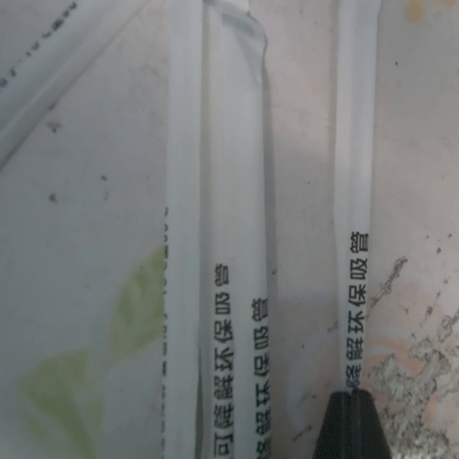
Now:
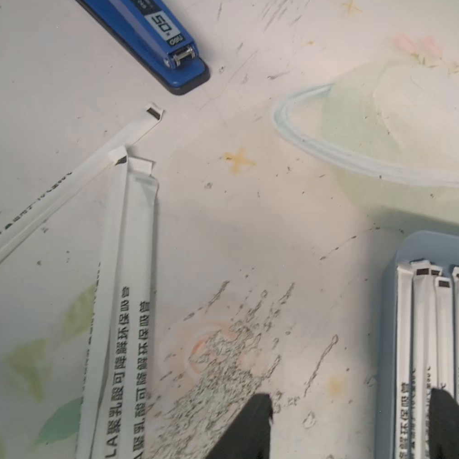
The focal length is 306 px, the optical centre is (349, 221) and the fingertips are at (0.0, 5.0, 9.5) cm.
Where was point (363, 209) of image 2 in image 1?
out of view
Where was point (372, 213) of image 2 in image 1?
out of view
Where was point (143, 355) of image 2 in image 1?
[264, 405]
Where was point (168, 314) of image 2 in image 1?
[300, 318]
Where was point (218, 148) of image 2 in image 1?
out of view
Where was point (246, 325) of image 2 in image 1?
[439, 349]
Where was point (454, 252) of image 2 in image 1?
out of view
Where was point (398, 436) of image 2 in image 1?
out of view
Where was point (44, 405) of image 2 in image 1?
out of view
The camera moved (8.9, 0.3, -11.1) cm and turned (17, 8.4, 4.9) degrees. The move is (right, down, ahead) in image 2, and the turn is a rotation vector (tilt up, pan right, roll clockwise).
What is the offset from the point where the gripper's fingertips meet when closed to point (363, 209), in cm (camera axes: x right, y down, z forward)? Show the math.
Match in image 1: out of view, so can't triangulate
Depth by eye: about 25.4 cm
Right of the camera = (x - centre x) * depth / focal length = (363 - 349) * 25.4 / 306 = 1.2 cm
Down from the camera = (y - centre y) * depth / focal length = (209 - 221) * 25.4 / 306 = -1.0 cm
Offset = (right, down, depth) - fingertips = (1.2, -1.0, 25.4) - (0.0, 5.0, 9.5) = (1.2, -6.0, 15.9) cm
Would the fingertips close on that exact spot? no
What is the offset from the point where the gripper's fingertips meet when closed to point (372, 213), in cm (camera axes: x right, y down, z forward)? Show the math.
Match in image 1: out of view, so can't triangulate
Depth by eye: about 25.5 cm
Right of the camera = (x - centre x) * depth / focal length = (372 - 349) * 25.5 / 306 = 1.9 cm
Down from the camera = (y - centre y) * depth / focal length = (213 - 221) * 25.5 / 306 = -0.7 cm
Offset = (right, down, depth) - fingertips = (1.9, -0.7, 25.5) - (0.0, 5.0, 9.5) = (1.9, -5.7, 16.0) cm
Would the fingertips close on that exact spot? no
